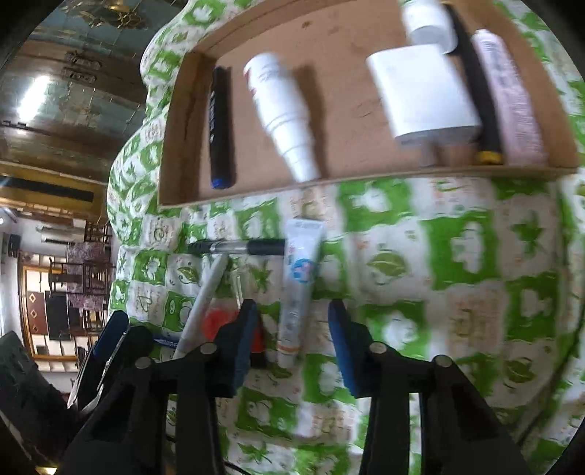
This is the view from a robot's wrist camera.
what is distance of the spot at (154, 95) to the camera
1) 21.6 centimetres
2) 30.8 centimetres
1
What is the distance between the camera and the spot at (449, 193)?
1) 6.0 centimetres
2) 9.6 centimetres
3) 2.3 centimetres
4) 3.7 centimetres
2
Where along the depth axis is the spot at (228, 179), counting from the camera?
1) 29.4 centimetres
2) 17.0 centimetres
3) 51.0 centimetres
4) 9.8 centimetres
2
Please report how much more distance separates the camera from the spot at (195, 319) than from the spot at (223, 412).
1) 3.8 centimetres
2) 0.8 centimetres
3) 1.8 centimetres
1
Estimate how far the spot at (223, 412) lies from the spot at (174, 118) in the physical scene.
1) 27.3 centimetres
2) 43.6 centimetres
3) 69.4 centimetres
1
